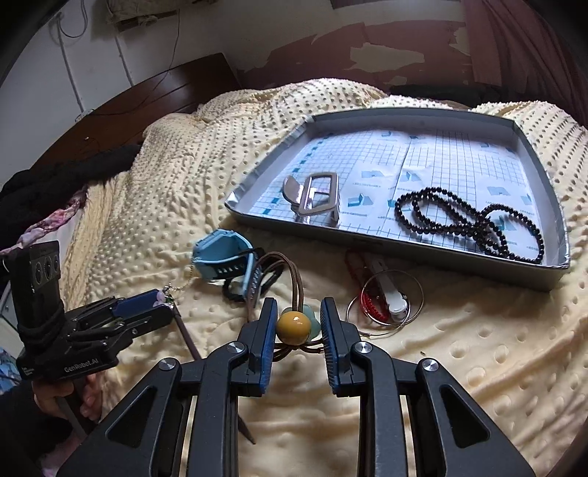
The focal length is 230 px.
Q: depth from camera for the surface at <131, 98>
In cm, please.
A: 79.0
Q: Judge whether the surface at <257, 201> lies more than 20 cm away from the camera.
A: yes
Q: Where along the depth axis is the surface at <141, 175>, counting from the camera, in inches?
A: 21.6
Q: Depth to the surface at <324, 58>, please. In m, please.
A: 0.896
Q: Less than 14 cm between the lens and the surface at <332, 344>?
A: yes
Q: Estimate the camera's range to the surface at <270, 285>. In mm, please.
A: 183
